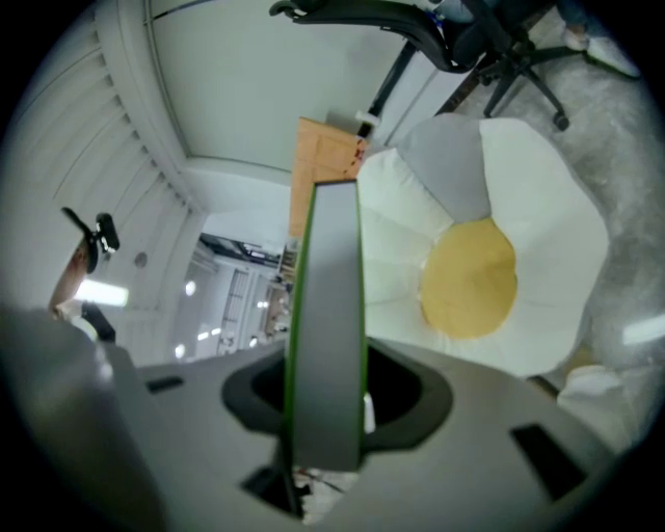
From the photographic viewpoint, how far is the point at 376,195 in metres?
0.49

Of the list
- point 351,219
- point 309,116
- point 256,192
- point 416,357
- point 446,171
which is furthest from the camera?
point 256,192

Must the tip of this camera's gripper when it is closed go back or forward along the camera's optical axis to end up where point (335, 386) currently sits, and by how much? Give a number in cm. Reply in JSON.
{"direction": "back", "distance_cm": 3.8}

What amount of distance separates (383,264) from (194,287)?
22.510 ft

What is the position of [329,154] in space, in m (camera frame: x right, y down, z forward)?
(-0.051, -0.873, 1.154)

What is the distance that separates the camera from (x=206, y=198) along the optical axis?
1933 millimetres

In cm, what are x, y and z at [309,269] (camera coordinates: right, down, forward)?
(-1.7, 0.6, 9.6)

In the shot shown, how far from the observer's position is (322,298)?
0.291ft

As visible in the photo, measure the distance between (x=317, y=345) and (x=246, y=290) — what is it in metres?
7.04

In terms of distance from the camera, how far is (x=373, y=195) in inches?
19.45

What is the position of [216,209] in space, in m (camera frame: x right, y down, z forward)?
(-1.994, -0.846, 2.188)

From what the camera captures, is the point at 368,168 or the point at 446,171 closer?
the point at 446,171

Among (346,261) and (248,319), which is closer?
(346,261)

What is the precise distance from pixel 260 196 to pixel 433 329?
2.17 metres

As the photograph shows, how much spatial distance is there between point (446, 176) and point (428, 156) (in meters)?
0.07

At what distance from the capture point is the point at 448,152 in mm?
284

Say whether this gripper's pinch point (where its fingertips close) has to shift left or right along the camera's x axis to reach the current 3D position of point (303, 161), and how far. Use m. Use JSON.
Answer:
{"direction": "left", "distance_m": 0.280}

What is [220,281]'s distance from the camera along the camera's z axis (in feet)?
18.77

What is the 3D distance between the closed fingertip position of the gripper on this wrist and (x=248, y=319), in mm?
7022

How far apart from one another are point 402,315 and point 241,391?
21.80 inches

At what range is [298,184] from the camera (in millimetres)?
1528

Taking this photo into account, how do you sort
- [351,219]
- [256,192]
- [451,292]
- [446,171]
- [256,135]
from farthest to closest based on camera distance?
[256,192] > [256,135] > [451,292] > [446,171] > [351,219]

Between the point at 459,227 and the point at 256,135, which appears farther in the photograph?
the point at 256,135

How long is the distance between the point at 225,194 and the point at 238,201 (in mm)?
196

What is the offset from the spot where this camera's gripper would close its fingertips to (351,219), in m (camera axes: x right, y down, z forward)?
(0.018, -0.081, 0.000)

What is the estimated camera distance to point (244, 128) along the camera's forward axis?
1.13 meters

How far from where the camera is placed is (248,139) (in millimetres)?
1254
